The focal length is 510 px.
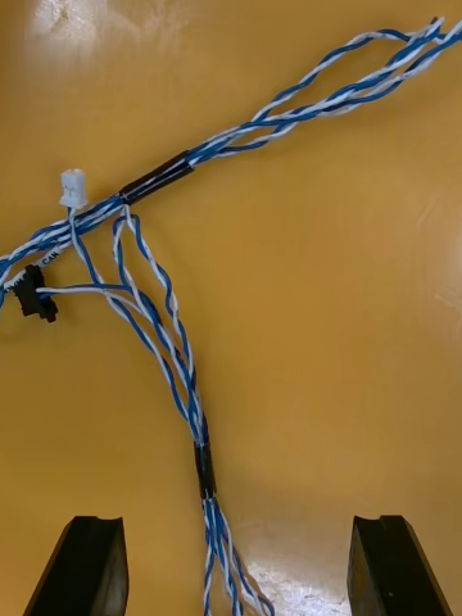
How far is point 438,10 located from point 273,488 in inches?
5.42

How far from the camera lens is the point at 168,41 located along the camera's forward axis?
123 mm

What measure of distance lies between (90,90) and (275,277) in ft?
0.223

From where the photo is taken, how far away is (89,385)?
148mm

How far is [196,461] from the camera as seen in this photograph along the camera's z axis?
0.150 meters

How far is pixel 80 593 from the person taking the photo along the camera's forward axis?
84 mm

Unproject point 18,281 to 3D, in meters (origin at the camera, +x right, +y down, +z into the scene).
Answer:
(-0.056, -0.007, 0.134)

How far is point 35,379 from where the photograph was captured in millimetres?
148

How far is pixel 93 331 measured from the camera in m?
0.144

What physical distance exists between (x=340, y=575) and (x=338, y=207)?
11.6cm

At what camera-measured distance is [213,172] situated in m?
0.131

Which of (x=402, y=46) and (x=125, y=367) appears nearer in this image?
(x=402, y=46)

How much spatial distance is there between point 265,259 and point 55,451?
8.5cm

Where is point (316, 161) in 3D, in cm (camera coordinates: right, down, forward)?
(2.2, -3.8, 12.9)

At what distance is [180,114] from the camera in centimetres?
12.8

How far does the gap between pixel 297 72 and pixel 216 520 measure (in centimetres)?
12.9

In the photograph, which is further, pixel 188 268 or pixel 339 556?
pixel 339 556

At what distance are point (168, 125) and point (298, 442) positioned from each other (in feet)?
0.316

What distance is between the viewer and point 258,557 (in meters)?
0.163

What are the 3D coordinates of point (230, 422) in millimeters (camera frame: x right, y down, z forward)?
(0, 34, 150)

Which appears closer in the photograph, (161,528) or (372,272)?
(372,272)
